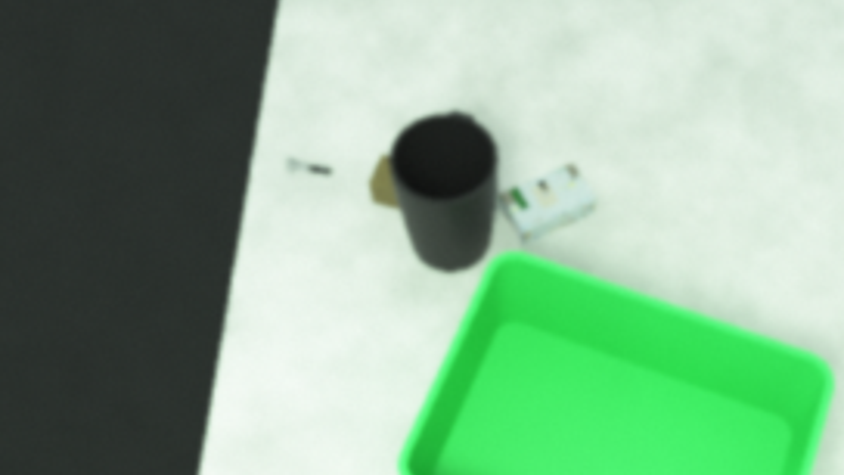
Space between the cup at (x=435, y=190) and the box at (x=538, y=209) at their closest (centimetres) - 1.3 centimetres
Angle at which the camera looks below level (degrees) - 60°
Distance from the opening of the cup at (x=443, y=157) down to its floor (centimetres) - 11.4 centimetres
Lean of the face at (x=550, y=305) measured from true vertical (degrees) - 0°
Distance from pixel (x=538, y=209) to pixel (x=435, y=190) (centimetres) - 8.6 centimetres
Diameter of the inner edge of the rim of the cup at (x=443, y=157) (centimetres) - 7.4 centimetres
